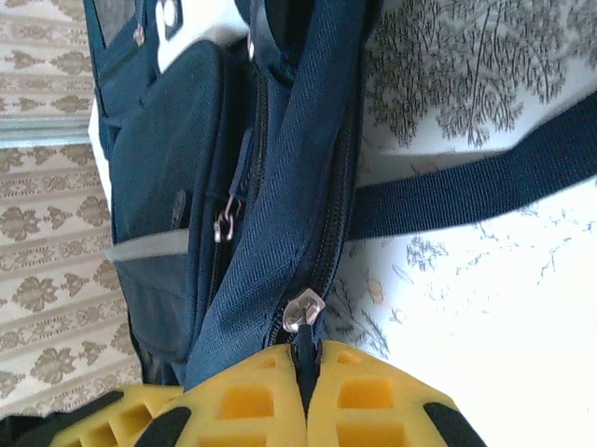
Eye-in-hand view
- estimated depth of the surface at (241, 407) (mm): 71
- the surface at (76, 61) depth estimate (mm): 598
- depth to the surface at (54, 313) (mm): 709
- camera depth of the surface at (563, 226) (mm): 123
